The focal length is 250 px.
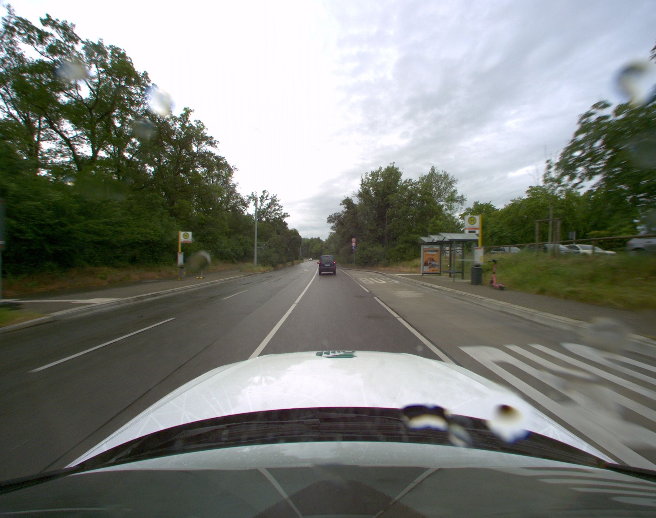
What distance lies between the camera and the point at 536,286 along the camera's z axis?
891 centimetres

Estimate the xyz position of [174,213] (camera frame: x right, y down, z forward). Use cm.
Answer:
(-1904, -524, 2959)

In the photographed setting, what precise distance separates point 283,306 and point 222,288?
7221 millimetres

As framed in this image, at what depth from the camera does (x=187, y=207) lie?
1040 inches

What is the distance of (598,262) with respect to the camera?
8059mm

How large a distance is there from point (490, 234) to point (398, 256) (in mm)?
24348

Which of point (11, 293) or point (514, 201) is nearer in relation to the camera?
point (11, 293)

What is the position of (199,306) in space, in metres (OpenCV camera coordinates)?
(-4.36, 1.60, 8.05)

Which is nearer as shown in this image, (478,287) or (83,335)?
(83,335)

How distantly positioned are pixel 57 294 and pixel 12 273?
4.50 meters

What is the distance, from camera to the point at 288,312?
6.95 meters

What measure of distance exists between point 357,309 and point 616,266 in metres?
8.34

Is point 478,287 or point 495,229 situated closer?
point 478,287

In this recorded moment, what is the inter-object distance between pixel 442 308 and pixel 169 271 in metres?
20.8

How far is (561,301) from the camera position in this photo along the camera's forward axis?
7114 millimetres

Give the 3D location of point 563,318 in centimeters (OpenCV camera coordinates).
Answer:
(490, 127, 521)

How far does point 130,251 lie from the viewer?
18.6 meters

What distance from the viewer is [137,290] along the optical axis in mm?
11061

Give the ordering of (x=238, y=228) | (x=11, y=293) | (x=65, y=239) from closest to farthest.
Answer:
(x=11, y=293) < (x=65, y=239) < (x=238, y=228)

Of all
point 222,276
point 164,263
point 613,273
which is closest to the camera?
point 613,273

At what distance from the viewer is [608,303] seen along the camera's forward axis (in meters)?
6.54

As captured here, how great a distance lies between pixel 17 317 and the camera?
6.04 metres

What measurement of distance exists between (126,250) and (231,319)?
1696 centimetres
